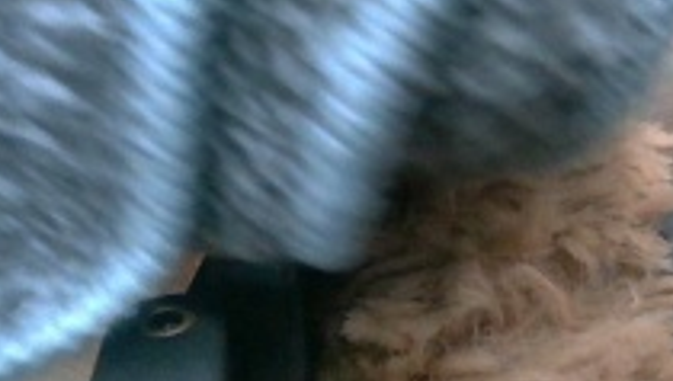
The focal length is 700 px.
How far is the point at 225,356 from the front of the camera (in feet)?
0.23

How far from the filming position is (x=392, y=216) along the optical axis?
0.08 meters

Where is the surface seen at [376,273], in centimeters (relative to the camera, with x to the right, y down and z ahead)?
(0.5, 0.9, 7.7)

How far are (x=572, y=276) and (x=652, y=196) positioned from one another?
0.01 metres

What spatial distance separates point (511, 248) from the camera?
0.241ft

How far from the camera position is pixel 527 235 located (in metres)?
0.07

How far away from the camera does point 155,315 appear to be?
0.246 feet

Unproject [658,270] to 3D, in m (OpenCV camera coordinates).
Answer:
(0.034, 0.008, 0.071)

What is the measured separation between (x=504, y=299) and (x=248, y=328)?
0.091ft

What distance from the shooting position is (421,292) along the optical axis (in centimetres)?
7.4

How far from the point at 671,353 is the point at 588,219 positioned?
0.02 meters

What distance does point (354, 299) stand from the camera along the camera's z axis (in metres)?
0.08

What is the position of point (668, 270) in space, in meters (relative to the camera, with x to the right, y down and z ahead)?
(0.035, 0.008, 0.071)

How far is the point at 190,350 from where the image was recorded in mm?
69

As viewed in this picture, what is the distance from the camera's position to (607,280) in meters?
0.07
